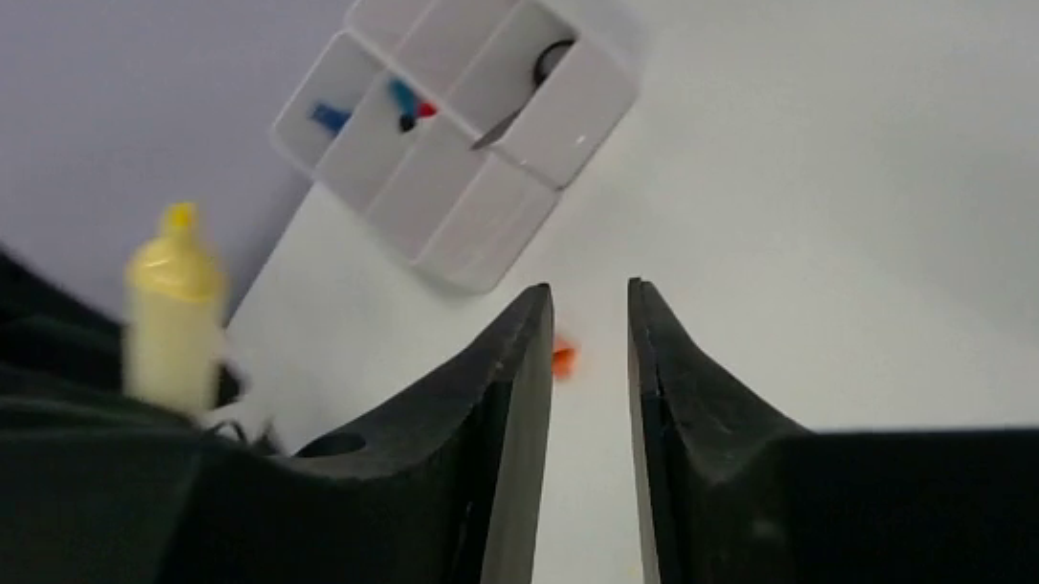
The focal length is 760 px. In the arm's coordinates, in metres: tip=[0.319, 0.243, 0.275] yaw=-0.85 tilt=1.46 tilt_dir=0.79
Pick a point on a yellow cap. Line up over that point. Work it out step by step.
Yellow cap: at (173, 267)
Spot straight below the gripper: (935, 498)
Error right in the picture ≈ -0.110 m
Error up in the picture ≈ 0.028 m
Picture right, in the arm's axes = (cos(yaw), sin(yaw)) = (cos(-0.85), sin(-0.85)) = (0.660, -0.751)
Picture up, in the arm's axes = (-sin(yaw), cos(yaw)) = (0.751, 0.660)
Move = error right * picture right + error up * picture up = -0.110 * (0.660, -0.751) + 0.028 * (0.751, 0.660) = (-0.052, 0.101) m
Goal = tip + move = (0.319, 0.243) + (-0.052, 0.101) = (0.267, 0.344) m
Distance to move = sqrt((-0.052)^2 + 0.101^2) = 0.114 m
Already lined up (within 0.02 m)? 0.114 >= 0.02, so no
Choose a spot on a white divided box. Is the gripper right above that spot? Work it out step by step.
White divided box: at (456, 190)
Spot straight below the gripper: (935, 498)
Error right in the picture ≈ -0.243 m
Error up in the picture ≈ 0.214 m
Picture right, in the arm's axes = (cos(yaw), sin(yaw)) = (cos(-0.85), sin(-0.85)) = (0.660, -0.751)
Picture up, in the arm's axes = (-sin(yaw), cos(yaw)) = (0.751, 0.660)
Move = error right * picture right + error up * picture up = -0.243 * (0.660, -0.751) + 0.214 * (0.751, 0.660) = (0.000, 0.324) m
Goal = tip + move = (0.319, 0.243) + (0.000, 0.324) = (0.319, 0.567) m
Distance to move = sqrt(0.000^2 + 0.324^2) = 0.324 m
Lined up (within 0.02 m)? 0.324 >= 0.02, so no
